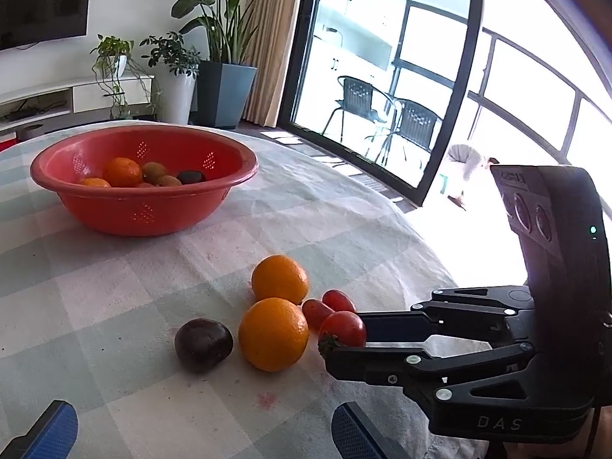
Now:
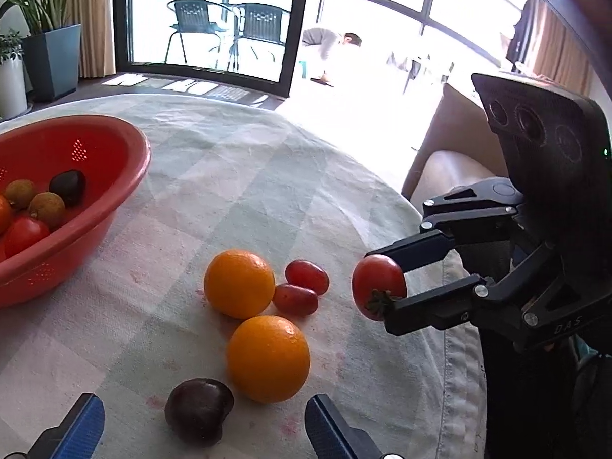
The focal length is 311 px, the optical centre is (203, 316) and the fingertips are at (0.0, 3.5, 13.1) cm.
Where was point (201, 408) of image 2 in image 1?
[205, 338]
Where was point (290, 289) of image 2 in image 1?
[319, 304]
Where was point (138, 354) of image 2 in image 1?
[182, 299]
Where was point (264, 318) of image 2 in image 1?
[281, 301]
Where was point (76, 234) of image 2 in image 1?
[176, 192]
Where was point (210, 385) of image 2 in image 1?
[221, 328]
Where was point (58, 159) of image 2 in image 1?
[191, 160]
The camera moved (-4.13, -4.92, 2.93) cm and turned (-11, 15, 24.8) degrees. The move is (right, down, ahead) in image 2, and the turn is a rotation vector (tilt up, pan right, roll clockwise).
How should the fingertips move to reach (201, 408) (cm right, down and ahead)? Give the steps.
Match in image 1: (205, 338)
Lens distortion: small
Without the rotation = (205, 338) rotated by (11, -15, -24.8) degrees = (120, 294)
Shift in y = 294 - 408 = -114 px
Pixels from centre = 294 - 316 = -22 px
Depth = (focal length * move down - pixels from centre * move ahead) / shift = (311 * (-4.92) - (-22) * 2.93) / (-114) = (-1530.12 - (-64.46)) / (-114) = -1465.66 / (-114) = 12.9 cm
Right of the camera: about -0.1 cm
Down from the camera: about 4.0 cm
From the fingertips = (right, down, depth) - fingertips = (-0.1, 4.0, 12.9) - (0.0, 3.5, 13.1) = (-0.1, 0.5, -0.2) cm
Between the fingers? yes
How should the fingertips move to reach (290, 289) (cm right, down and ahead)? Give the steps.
Match in image 1: (319, 304)
Lens distortion: small
Without the rotation = (319, 304) rotated by (11, -15, -24.8) degrees = (210, 217)
Shift in x = 210 - 290 = -80 px
Pixels from centre = 210 - 203 = 7 px
Depth = (focal length * move right - pixels from centre * move ahead) / shift = (311 * (-4.13) - 7 * 2.93) / (-80) = (-1284.43 - 20.51) / (-80) = -1304.94 / (-80) = 16.3 cm
Right of the camera: about 4.7 cm
Down from the camera: about -1.4 cm
From the fingertips = (right, down, depth) - fingertips = (4.7, -1.4, 16.3) - (0.0, 3.5, 13.1) = (4.7, -4.9, 3.2) cm
Between the fingers? no
